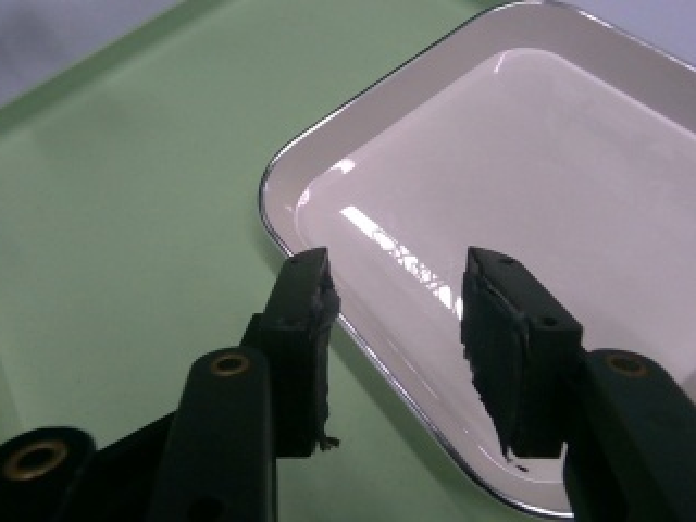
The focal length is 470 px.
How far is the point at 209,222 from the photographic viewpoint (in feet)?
0.630

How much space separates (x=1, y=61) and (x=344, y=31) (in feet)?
0.672

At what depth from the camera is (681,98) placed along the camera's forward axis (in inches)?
6.51

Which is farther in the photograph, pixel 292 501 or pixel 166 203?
pixel 166 203

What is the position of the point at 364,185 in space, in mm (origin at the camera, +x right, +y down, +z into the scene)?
(6, -29, 184)

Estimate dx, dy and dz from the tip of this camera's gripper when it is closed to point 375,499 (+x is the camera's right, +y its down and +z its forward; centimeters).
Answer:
(-0.3, 6.0, 2.2)

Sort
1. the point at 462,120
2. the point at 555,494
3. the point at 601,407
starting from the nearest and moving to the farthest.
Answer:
the point at 601,407 < the point at 555,494 < the point at 462,120

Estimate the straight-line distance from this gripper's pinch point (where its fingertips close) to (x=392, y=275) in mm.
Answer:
53

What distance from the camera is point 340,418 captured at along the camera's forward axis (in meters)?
0.146

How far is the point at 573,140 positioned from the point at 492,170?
32 millimetres

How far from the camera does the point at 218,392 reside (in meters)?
0.065

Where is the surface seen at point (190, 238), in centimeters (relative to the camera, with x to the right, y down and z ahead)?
(-6.3, -0.9, 19.1)

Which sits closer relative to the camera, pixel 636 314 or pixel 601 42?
pixel 636 314

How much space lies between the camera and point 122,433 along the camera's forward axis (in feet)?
0.517

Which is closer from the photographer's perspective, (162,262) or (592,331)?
(592,331)

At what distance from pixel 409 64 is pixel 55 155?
172 millimetres

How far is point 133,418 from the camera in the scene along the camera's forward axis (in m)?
0.160

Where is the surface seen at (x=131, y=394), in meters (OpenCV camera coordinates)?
(-0.075, 0.046, 0.164)

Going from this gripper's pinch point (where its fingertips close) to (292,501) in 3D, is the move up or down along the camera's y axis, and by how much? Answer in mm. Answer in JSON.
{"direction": "down", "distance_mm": 62}

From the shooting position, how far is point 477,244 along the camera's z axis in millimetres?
164

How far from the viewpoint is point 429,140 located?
0.617 feet

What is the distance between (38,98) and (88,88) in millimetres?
24

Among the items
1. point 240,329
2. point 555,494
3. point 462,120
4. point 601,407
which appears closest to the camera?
point 601,407

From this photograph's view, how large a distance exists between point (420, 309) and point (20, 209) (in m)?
0.187

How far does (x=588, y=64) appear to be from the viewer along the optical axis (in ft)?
0.610

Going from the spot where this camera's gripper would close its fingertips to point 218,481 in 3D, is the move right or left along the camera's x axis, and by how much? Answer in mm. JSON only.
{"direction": "left", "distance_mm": 25}

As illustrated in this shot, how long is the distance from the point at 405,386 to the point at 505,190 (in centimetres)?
8.0
